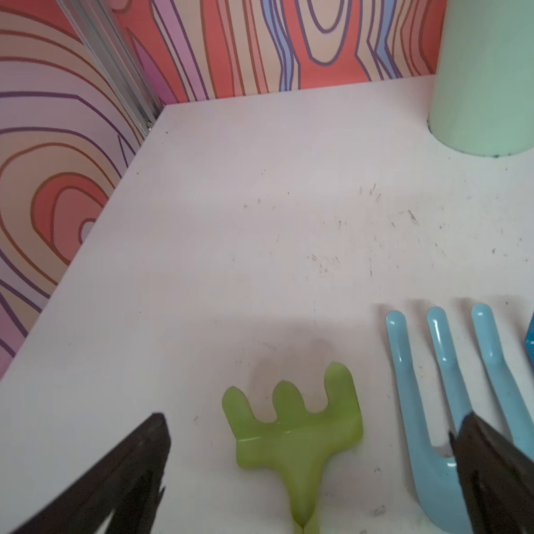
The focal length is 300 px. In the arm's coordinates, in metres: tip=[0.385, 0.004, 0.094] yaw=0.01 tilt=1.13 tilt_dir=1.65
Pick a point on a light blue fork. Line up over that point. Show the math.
Light blue fork: at (435, 470)
Spot straight below the gripper: (333, 462)
Gap right in the picture: about 0.051 m
Gap up in the picture: about -0.005 m
Picture right, in the arm's axes = (cos(yaw), sin(yaw)) = (cos(0.01), sin(0.01)) = (1.000, 0.010)
Picture up, in the arm's axes = (-sin(yaw), cos(yaw)) = (-0.010, 1.000)
Move = gap right * picture right + gap up * picture up = 0.051 * (1.000, 0.010) + (-0.005) * (-0.010, 1.000) = (0.051, -0.004) m
Target = tip + move = (0.385, 0.004) + (0.051, -0.004) = (0.436, 0.000) m
Length of the move = sqrt(0.051^2 + (-0.004)^2) = 0.051 m
Lined up before the move (within 0.02 m)? 0.051 >= 0.02, so no
